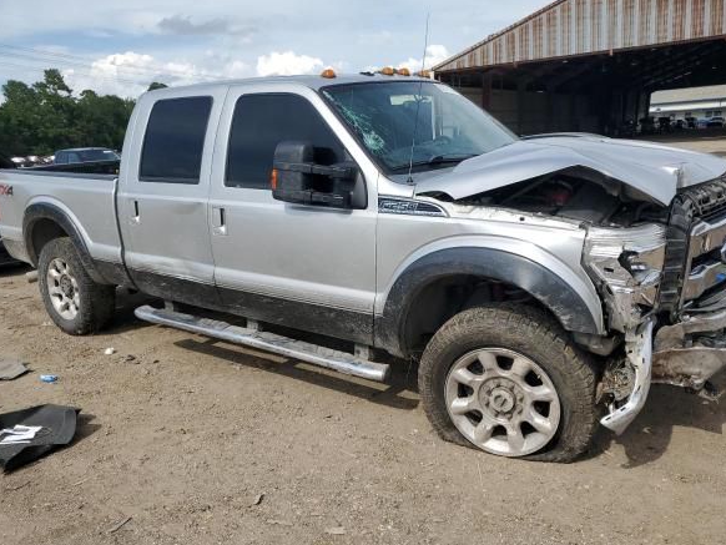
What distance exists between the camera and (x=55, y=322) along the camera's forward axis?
619cm

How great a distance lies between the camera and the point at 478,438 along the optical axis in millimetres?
3577

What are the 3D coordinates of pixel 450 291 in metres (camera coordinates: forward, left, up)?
(3.88, -0.51, -0.11)

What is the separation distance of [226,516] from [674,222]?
8.30ft

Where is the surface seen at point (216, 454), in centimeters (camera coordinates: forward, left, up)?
(382, 83, -103)

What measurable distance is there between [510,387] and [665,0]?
83.2 ft

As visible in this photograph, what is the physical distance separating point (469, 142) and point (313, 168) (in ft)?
3.99

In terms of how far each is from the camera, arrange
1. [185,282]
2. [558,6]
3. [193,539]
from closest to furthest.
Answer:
[193,539]
[185,282]
[558,6]

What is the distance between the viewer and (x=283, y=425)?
4.13 m

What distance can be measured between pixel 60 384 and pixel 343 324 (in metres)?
2.39

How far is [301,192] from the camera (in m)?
3.77

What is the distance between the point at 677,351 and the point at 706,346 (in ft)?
0.63

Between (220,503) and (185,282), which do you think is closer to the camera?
(220,503)

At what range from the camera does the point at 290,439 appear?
3951 mm

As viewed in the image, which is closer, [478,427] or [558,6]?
[478,427]

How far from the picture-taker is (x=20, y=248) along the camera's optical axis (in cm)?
632

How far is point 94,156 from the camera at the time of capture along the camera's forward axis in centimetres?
1950

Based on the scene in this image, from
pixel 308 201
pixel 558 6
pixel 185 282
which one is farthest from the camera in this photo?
pixel 558 6

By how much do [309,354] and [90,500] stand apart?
142cm

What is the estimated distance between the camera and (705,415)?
3911 millimetres

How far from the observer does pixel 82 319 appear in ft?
19.4

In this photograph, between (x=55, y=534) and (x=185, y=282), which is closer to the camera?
(x=55, y=534)

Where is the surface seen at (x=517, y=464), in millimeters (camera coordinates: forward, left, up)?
(3488, -801, -999)
